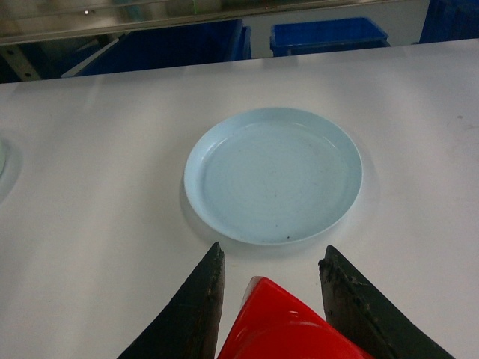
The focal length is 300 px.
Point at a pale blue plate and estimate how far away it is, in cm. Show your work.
Position in the image: (274, 175)
Edge pixels: (183, 176), (361, 176)
Size in the image = 361 - 183 = 178 px
Physical size ≈ 18.6 cm
Depth = focal length · physical size / size in the image = 300 · 18.6 / 178 = 31.3 cm
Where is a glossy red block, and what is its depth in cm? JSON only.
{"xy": [281, 328], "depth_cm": 6.6}
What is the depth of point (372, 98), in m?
0.40
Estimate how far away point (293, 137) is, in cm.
36.4
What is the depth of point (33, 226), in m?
0.33
